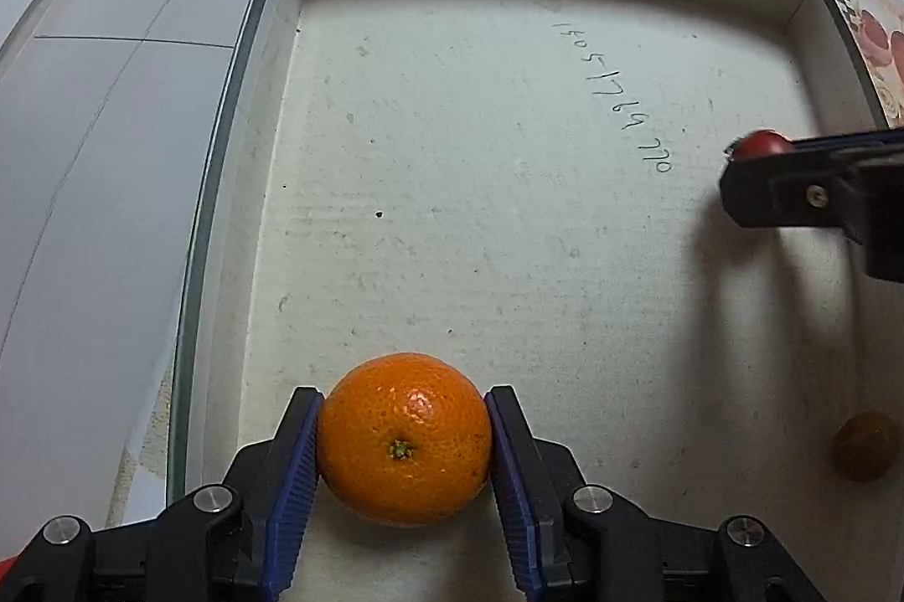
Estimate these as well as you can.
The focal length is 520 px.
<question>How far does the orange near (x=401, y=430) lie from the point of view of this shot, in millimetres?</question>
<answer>97 mm</answer>
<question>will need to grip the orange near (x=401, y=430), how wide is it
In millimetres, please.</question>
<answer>36 mm</answer>
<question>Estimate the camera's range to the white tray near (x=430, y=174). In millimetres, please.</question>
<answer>148 mm</answer>
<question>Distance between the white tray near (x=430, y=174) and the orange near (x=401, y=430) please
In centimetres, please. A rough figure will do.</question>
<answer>8 cm</answer>
